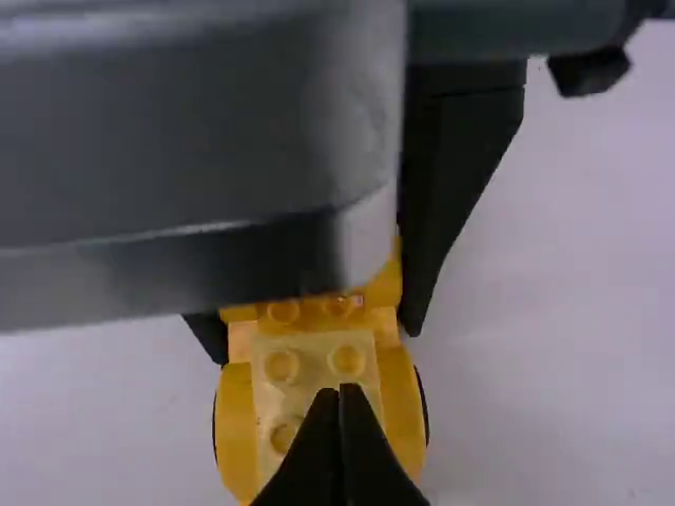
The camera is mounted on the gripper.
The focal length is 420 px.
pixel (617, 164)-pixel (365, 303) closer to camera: pixel (365, 303)
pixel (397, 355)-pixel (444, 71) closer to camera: pixel (444, 71)
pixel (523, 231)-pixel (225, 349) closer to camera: pixel (225, 349)
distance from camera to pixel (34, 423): 0.135 m
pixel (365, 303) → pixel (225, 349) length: 0.048 m
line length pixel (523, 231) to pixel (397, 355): 0.072 m
